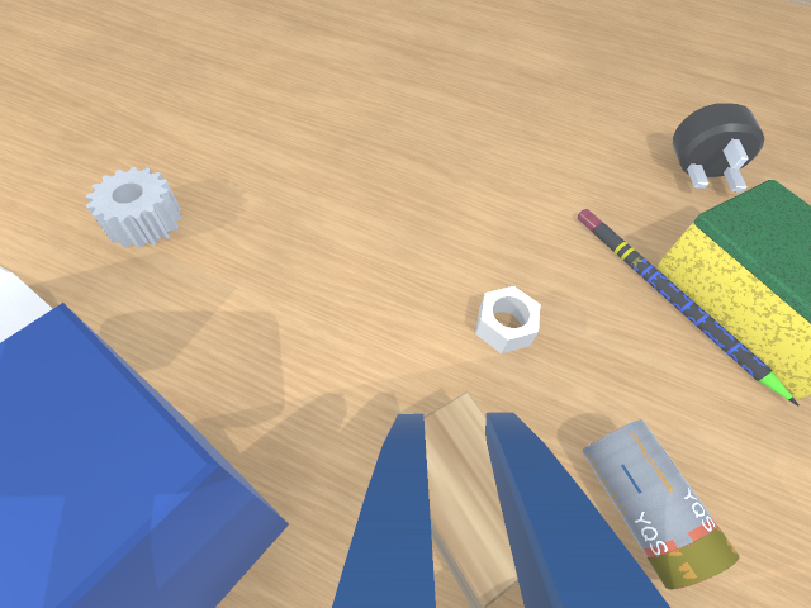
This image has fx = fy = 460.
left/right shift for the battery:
Right by 7.2cm
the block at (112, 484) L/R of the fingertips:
Left
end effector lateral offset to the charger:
Right by 16.4cm
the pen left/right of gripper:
Right
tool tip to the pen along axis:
11.0cm
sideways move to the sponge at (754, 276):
Right by 13.8cm
